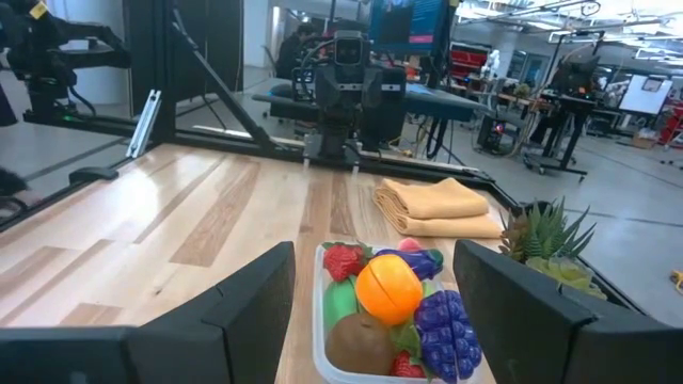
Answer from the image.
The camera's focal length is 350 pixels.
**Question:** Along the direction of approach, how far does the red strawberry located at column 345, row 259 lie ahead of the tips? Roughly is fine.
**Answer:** 7 in.

